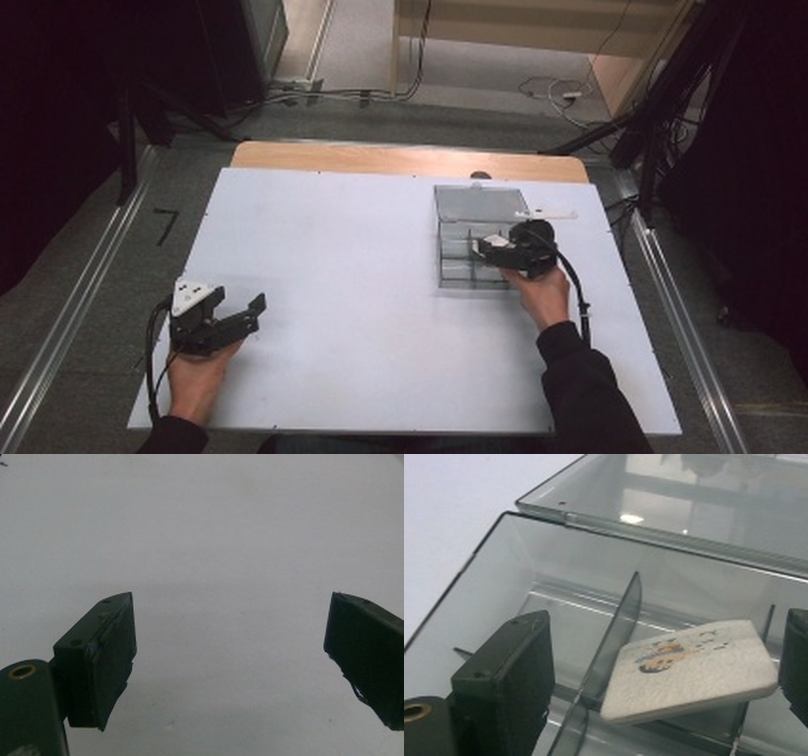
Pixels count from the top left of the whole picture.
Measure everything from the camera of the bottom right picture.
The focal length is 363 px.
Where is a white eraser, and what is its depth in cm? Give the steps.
Pixel: (690, 670)
Opposite edges: (607, 687), (768, 653)
Size in the image = sqrt((768 - 607)^2 + (687 - 653)^2) = 165 px
Actual size ≈ 5.6 cm
Distance from the camera = focal length * actual size / size in the image = 363 * 5.6 / 165 = 12.3 cm
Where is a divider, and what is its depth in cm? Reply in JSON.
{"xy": [610, 652], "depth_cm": 15.0}
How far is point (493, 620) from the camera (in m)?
0.167
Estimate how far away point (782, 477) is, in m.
0.218
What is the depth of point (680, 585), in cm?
15.8
